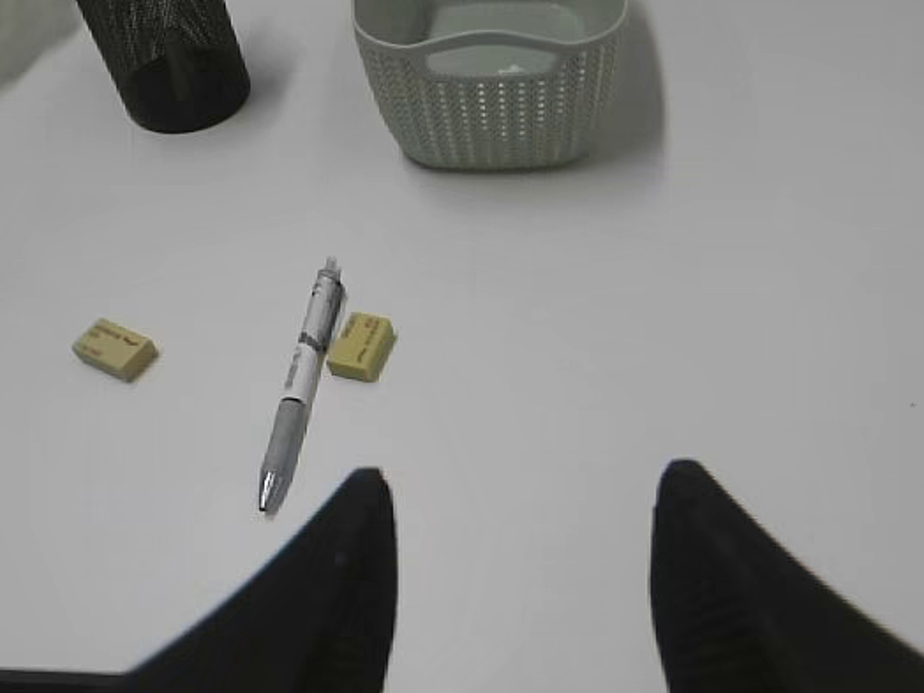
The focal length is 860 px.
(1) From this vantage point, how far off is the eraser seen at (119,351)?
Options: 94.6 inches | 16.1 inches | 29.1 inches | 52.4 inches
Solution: 16.1 inches
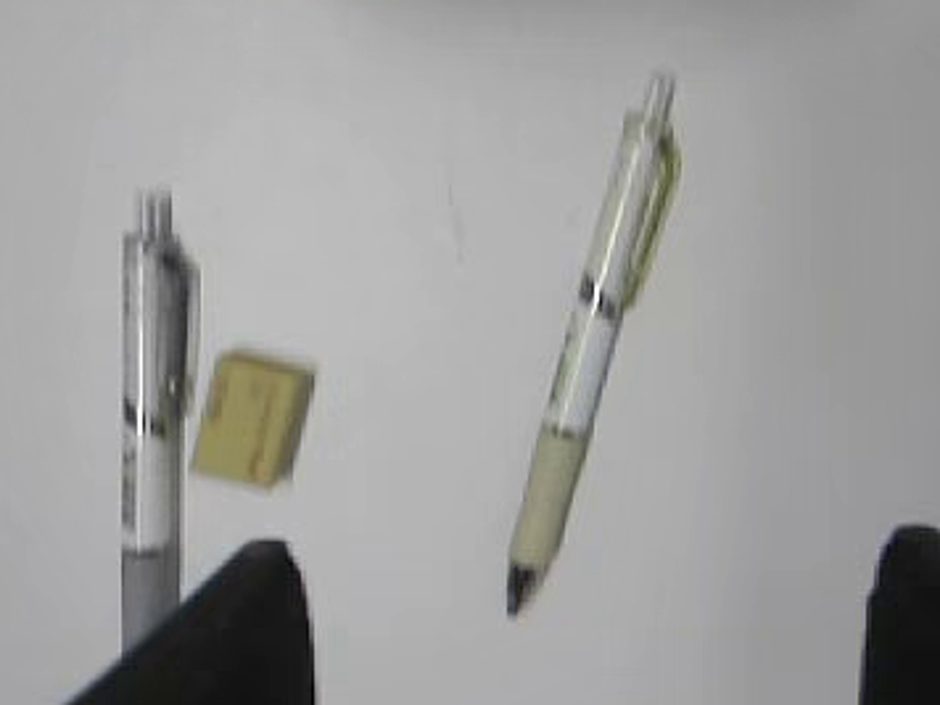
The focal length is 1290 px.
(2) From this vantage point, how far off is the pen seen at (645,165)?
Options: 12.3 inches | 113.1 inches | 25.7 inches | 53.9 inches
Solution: 12.3 inches
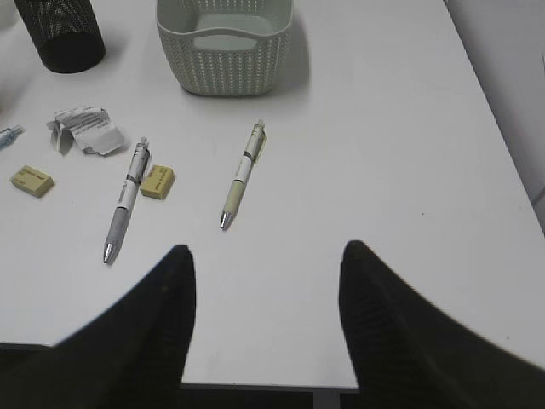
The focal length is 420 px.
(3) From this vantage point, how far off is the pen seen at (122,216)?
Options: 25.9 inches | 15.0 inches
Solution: 15.0 inches
